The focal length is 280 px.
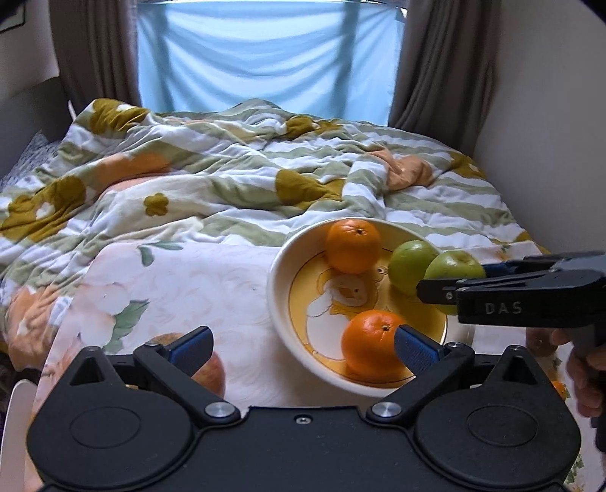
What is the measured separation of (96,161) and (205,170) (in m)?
0.360

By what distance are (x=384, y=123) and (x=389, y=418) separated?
1579mm

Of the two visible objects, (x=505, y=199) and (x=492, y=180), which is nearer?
(x=505, y=199)

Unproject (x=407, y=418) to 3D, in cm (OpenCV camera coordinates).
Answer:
(2.6, 3.9, 6.0)

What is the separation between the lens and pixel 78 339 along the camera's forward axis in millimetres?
212

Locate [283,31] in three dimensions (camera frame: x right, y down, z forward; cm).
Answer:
(-9.4, -108.6, 98.2)

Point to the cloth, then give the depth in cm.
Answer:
(189, 288), 27.2 cm

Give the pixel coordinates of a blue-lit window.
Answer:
(265, 57)

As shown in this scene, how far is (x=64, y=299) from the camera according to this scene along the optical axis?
17.09 inches

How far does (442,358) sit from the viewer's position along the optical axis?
93mm

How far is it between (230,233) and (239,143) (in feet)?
1.208

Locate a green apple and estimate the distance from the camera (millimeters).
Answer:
(411, 267), 252 millimeters

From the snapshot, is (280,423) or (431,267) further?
(431,267)

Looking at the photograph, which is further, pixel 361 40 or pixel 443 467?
pixel 361 40

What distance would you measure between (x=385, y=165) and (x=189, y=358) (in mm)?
771

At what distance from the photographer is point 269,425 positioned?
58mm

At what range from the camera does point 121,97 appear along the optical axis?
986 millimetres

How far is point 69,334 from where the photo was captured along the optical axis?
212 millimetres

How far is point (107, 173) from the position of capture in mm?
647

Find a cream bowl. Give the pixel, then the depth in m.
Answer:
[278, 299], 0.241 m

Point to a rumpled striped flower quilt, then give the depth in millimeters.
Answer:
(235, 178), 670 millimeters

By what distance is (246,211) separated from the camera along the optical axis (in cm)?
64.8
